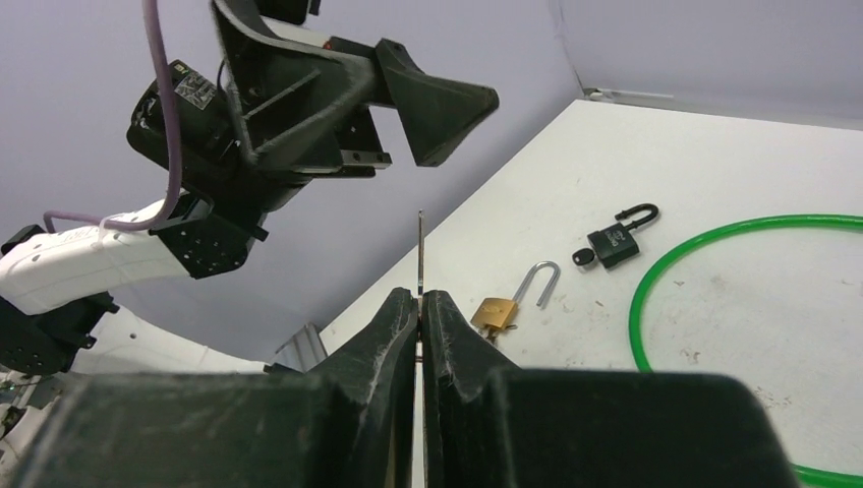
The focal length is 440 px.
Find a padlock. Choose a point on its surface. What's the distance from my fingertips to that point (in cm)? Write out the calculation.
Where the fingertips would meet: pixel (419, 297), depth ≈ 14.9 cm
Padlock: pixel (613, 243), depth ≈ 56.7 cm
Ahead = object depth - fingertip depth = 56.7 - 14.9 = 41.8 cm
Right of the fingertips ≈ 24.1 cm
Down from the fingertips ≈ -1.8 cm
Straight-line distance = sqrt(ahead^2 + right^2 + down^2) = sqrt(41.8^2 + 24.1^2 + (-1.8)^2) = 48.3 cm
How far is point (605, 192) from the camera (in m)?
0.68
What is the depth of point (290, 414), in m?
0.03
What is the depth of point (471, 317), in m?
0.65
